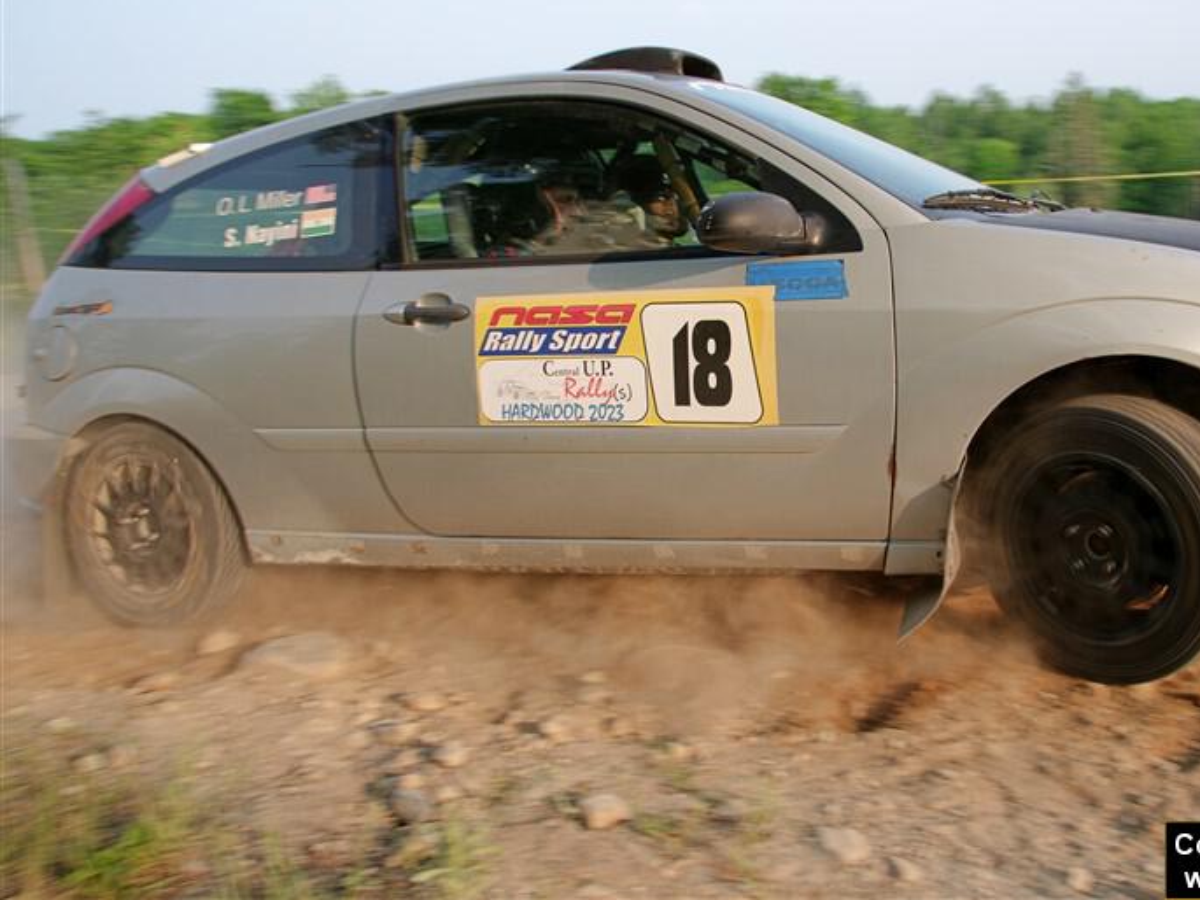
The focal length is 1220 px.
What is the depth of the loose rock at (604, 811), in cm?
269.3
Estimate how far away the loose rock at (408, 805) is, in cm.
278.3
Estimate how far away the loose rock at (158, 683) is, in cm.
369.9
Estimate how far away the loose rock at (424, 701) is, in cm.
342.2
